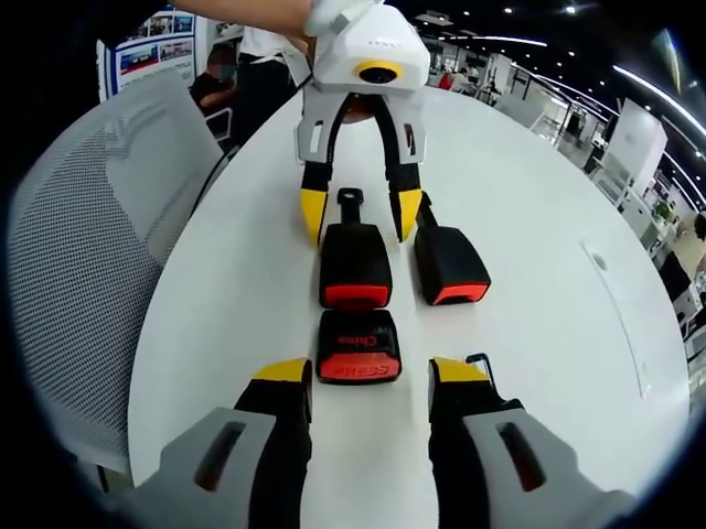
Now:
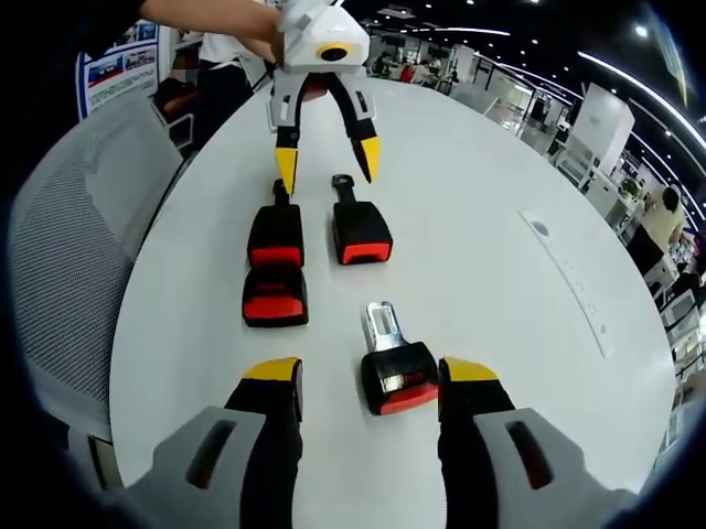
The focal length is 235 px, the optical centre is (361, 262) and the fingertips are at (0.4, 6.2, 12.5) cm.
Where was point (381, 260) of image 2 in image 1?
[471, 301]
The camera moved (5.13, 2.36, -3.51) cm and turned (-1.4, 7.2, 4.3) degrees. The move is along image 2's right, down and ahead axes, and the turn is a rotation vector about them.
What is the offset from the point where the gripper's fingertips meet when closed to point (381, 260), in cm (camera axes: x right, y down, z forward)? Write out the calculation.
In image 1: (471, 301)
Lens distortion: too large to triangulate
Depth by eye ≈ 22.2 cm
Right of the camera = (x − centre x) × depth / focal length = (381 − 361) × 22.2 / 235 = 1.9 cm
Down from the camera = (y − centre y) × depth / focal length = (260 − 262) × 22.2 / 235 = -0.2 cm
Offset = (right, down, depth) − fingertips = (1.9, -0.2, 22.2) − (0.4, 6.2, 12.5) = (1.5, -6.4, 9.7) cm
Is that point where the fingertips would close? no
